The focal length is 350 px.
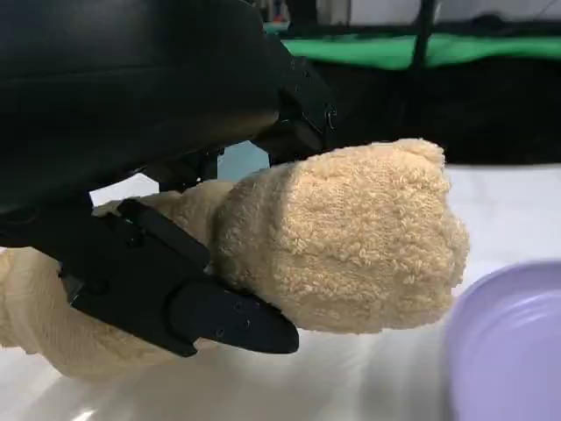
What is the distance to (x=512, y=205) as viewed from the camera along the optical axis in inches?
12.21

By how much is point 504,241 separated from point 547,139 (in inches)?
21.64

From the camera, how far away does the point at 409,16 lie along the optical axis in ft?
2.531

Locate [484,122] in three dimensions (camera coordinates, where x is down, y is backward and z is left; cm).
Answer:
(-18.4, -69.9, -40.6)

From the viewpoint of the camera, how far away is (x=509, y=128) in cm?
68.3

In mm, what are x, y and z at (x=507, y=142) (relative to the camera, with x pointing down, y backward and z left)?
(-142, -695, -451)

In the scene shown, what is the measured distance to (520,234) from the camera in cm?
26.9

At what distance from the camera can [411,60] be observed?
2.332 feet

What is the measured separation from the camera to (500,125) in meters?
0.689

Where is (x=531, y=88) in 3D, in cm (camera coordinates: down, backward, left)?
(-23.4, -64.2, -46.4)

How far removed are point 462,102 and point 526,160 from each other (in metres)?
0.174

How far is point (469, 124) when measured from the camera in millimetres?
713

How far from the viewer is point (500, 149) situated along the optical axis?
706mm

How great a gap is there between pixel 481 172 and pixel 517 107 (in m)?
0.406

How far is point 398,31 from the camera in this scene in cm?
74.9
